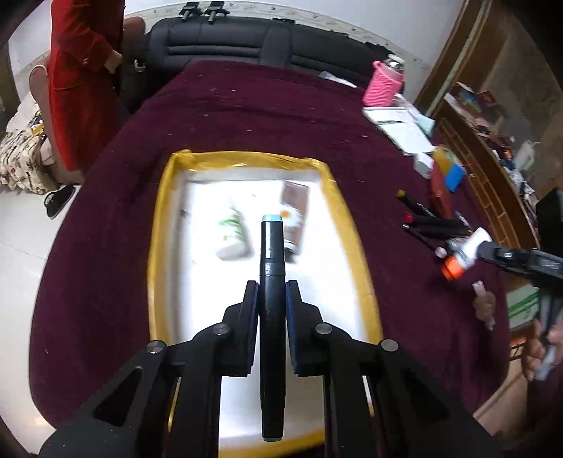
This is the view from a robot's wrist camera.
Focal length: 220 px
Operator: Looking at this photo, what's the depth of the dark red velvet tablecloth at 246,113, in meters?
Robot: About 0.342 m.
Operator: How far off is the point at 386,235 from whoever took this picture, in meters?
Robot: About 0.267 m.
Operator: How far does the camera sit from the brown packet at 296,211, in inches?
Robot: About 9.2 in.
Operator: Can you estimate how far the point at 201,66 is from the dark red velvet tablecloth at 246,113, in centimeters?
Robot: About 30.8 cm.
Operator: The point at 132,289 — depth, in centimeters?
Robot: About 16.7 cm.
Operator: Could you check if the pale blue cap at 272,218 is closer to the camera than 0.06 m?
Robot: No.
